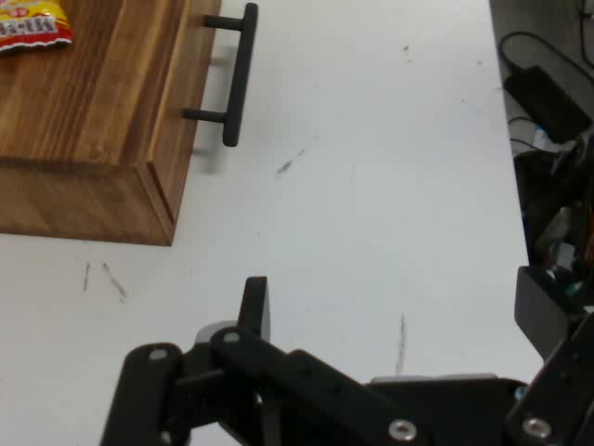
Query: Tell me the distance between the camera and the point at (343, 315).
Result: 0.49 m from the camera.
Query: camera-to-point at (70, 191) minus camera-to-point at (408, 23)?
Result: Approximately -0.22 m.
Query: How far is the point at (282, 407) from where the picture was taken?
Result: I'd estimate 0.11 m.
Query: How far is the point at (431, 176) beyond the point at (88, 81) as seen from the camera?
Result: It's 0.12 m farther away.
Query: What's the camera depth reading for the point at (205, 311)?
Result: Depth: 0.49 m.
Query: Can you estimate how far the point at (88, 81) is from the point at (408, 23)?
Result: Just about 0.39 m.
